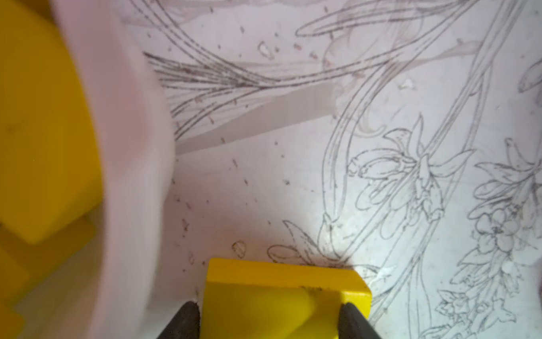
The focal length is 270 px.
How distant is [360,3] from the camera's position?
95 mm

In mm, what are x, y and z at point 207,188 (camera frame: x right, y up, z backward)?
(-24, -6, -99)

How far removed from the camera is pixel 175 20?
0.290 feet

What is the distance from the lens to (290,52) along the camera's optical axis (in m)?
0.094

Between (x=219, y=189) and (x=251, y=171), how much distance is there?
13 millimetres

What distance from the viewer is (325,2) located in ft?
0.305

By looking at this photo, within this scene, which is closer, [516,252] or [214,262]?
[214,262]

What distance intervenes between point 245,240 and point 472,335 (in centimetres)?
11.6

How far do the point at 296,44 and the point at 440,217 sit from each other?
0.089m

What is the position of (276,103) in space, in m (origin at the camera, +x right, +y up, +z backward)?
(0.002, 0.023, -0.097)

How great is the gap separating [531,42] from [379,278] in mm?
107

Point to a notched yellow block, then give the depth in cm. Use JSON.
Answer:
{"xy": [266, 284], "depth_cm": 9.2}

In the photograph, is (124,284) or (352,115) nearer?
(124,284)

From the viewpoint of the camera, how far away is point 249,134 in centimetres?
9.8

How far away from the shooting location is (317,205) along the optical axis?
0.105 m

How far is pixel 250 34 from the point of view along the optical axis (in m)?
0.092

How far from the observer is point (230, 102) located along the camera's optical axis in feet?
0.311

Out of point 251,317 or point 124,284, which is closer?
point 124,284
